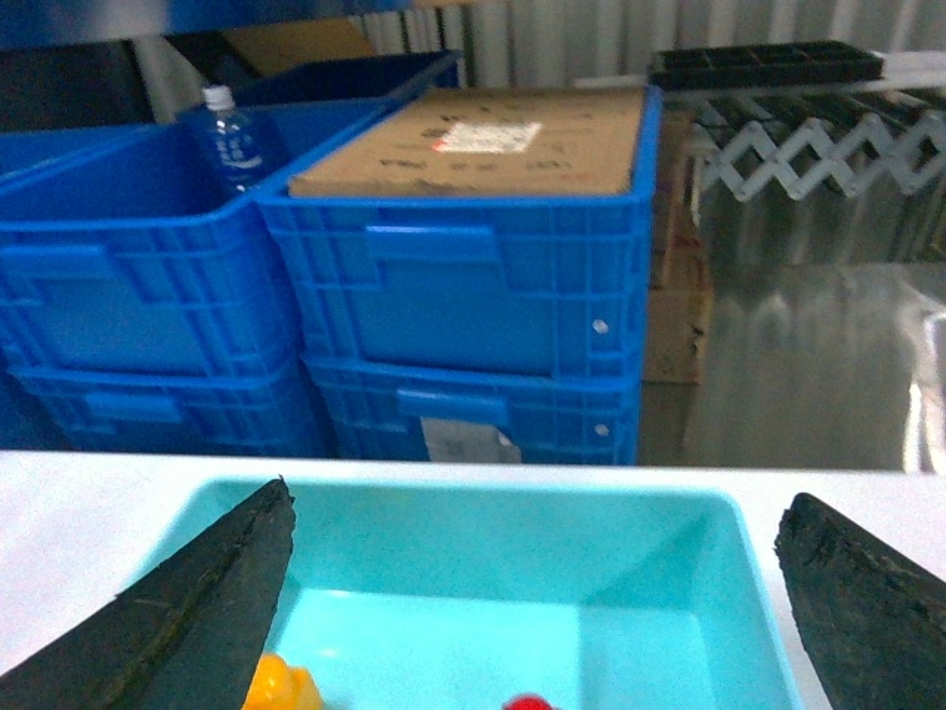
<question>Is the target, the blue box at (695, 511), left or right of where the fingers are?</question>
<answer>right</answer>
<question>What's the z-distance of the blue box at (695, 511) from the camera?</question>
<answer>32.9 cm</answer>
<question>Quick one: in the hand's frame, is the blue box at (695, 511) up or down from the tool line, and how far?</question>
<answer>down by 16.3 cm</answer>
